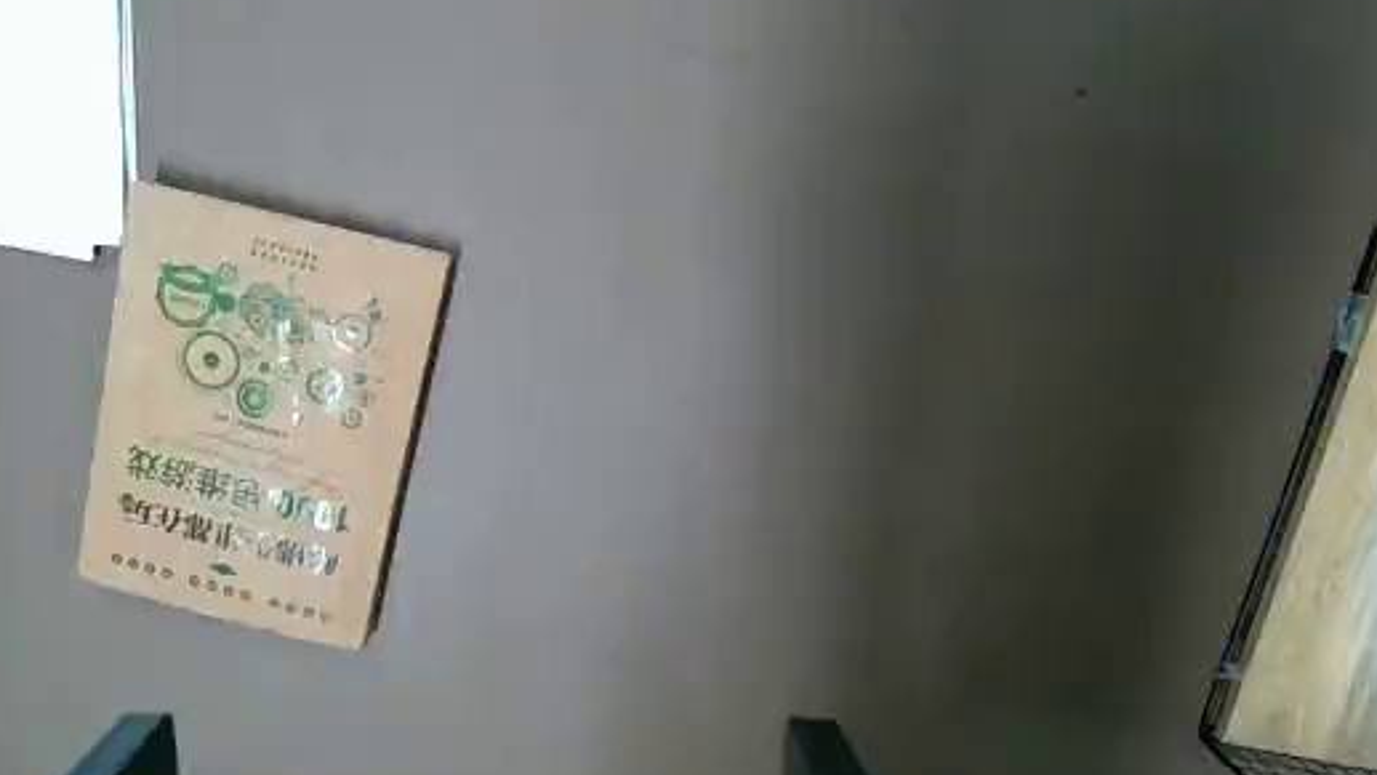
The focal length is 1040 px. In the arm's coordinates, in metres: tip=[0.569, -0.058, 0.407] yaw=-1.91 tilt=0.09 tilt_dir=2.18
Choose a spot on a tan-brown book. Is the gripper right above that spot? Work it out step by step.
Tan-brown book: at (267, 358)
Where the gripper would land: (581, 339)
Gap right in the picture ~ -0.169 m
Gap up in the picture ~ -0.009 m
Picture right, in the arm's axes = (cos(yaw), sin(yaw)) = (cos(-1.91), sin(-1.91)) = (-0.333, -0.943)
Picture up, in the arm's axes = (-sin(yaw), cos(yaw)) = (0.943, -0.333)
Move = gap right * picture right + gap up * picture up = -0.169 * (-0.333, -0.943) + (-0.009) * (0.943, -0.333) = (0.048, 0.162) m
New position = tip + move = (0.569, -0.058) + (0.048, 0.162) = (0.617, 0.104) m
Distance to move = sqrt(0.048**2 + 0.162**2) = 0.169 m
Lined up (within 0.02 m)? 0.169 >= 0.02, so no
